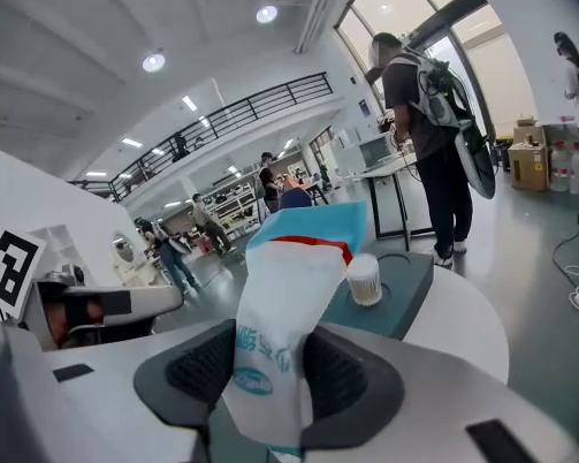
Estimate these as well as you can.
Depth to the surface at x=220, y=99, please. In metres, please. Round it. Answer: ~4.37 metres.
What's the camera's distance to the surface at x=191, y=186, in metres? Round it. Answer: ~4.47 metres.
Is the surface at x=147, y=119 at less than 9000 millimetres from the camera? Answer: Yes.
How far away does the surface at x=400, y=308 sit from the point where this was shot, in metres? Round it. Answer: ~0.26 metres.
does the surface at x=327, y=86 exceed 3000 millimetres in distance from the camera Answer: Yes.
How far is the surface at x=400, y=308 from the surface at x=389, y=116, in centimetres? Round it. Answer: ~491 centimetres.
